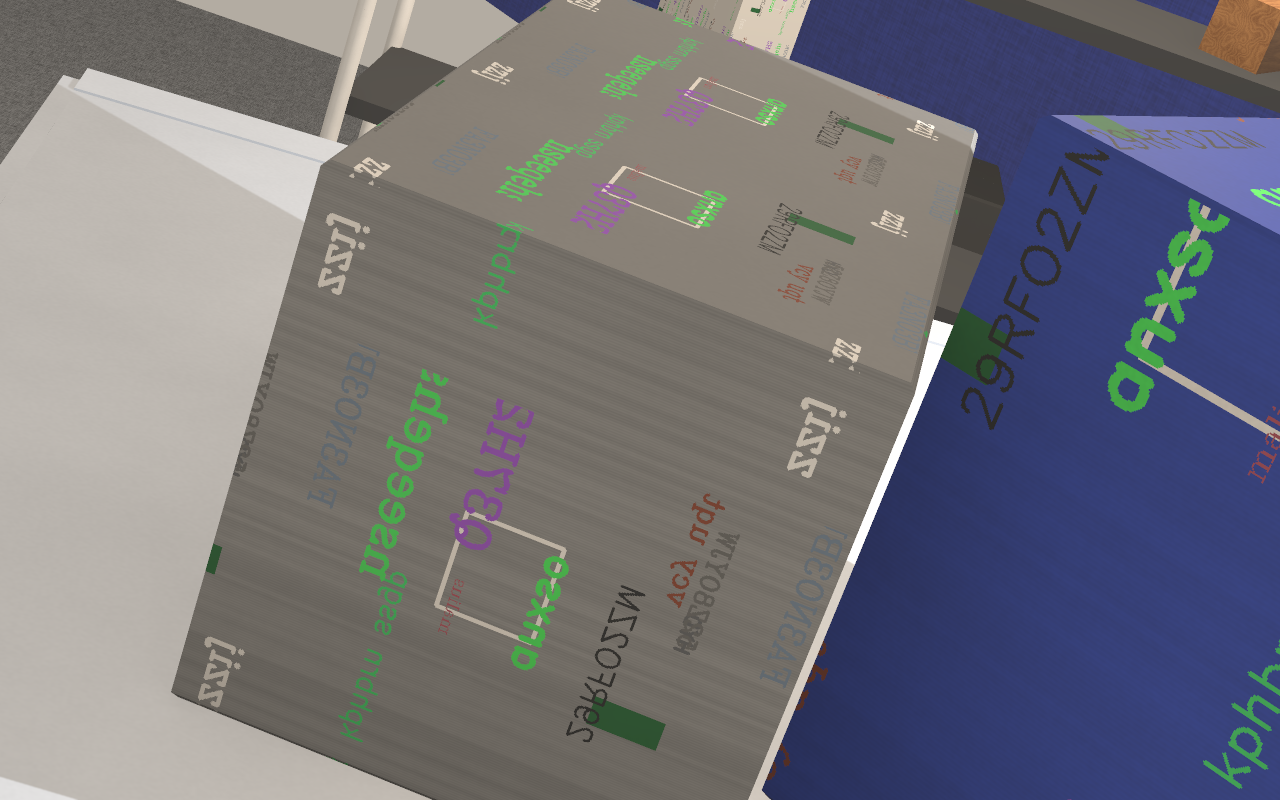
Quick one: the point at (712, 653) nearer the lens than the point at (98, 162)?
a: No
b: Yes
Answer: b: Yes
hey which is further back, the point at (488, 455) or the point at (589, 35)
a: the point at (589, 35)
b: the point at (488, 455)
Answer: a: the point at (589, 35)
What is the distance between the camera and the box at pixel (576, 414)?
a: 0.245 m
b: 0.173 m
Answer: a: 0.245 m
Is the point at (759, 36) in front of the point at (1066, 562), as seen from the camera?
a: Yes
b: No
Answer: b: No
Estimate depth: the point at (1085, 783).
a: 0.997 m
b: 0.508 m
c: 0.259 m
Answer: c: 0.259 m
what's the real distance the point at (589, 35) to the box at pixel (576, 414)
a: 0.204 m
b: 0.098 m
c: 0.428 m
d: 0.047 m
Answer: b: 0.098 m
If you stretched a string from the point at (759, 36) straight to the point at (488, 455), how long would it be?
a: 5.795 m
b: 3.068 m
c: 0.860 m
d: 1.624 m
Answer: d: 1.624 m
